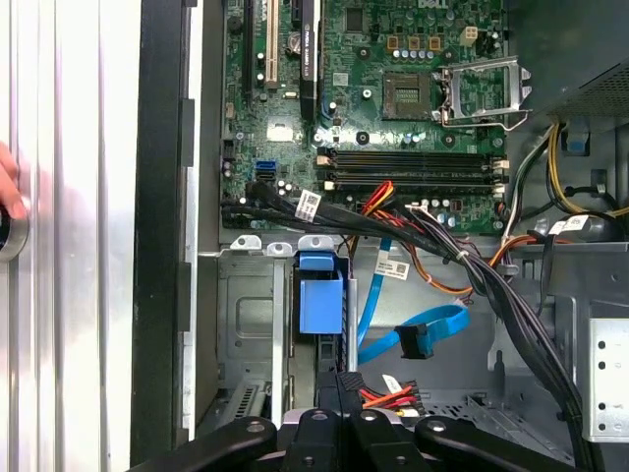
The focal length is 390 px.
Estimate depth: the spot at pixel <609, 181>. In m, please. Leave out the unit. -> 0.350
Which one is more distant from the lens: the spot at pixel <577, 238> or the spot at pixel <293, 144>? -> spot at pixel <293, 144>
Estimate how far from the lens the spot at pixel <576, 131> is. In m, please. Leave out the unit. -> 0.344
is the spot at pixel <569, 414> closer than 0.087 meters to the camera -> no
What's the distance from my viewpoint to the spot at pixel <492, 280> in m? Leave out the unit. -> 0.265
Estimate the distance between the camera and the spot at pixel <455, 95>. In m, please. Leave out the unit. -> 0.333
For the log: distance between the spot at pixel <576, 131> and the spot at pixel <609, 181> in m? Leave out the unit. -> 0.056
